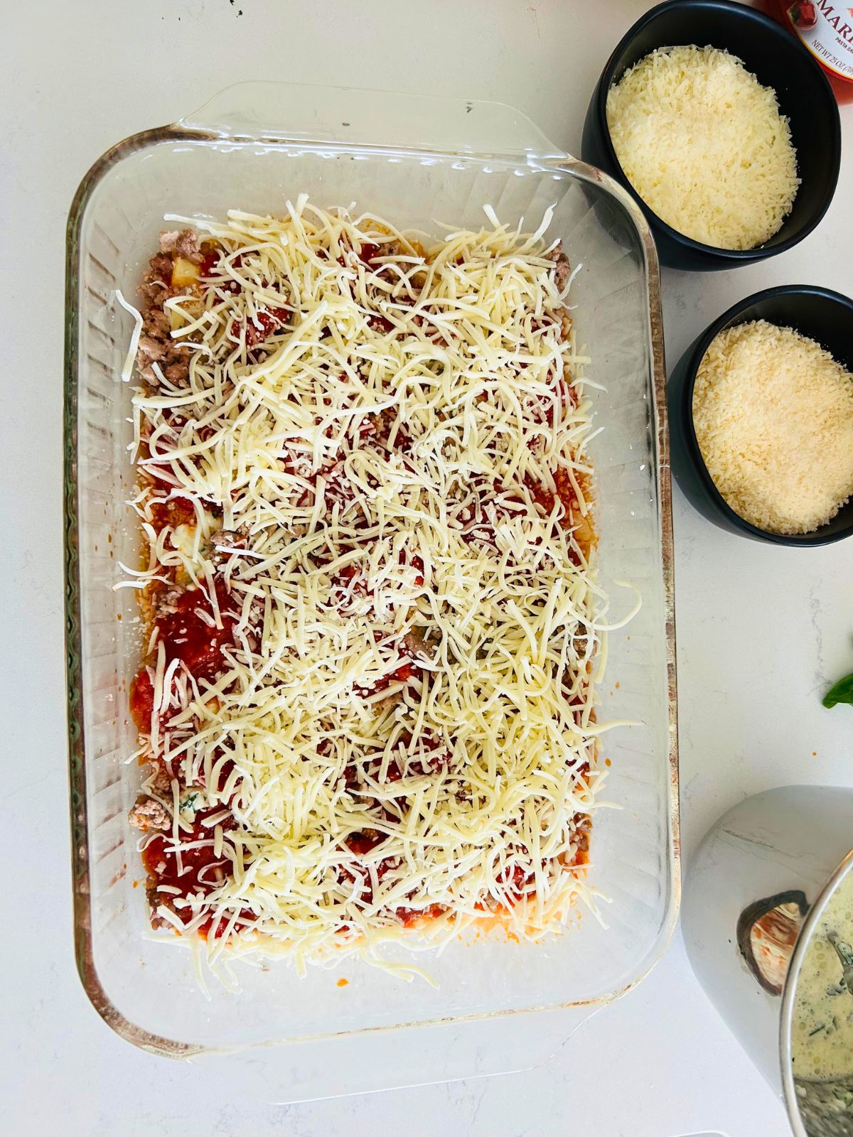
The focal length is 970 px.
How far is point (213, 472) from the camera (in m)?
0.342
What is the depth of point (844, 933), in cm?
36.1
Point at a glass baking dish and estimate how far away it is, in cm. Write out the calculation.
Pixel: (106, 622)
Opposite edges: (358, 97), (372, 1086)
Apparent size = √((372 − 358)² + (1086 − 97)²) = 989 px
Real size ≈ 37.5 cm
Depth = focal length × real size / apparent size = 970 × 37.5 / 989 = 36.8 cm
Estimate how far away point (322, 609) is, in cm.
34.7
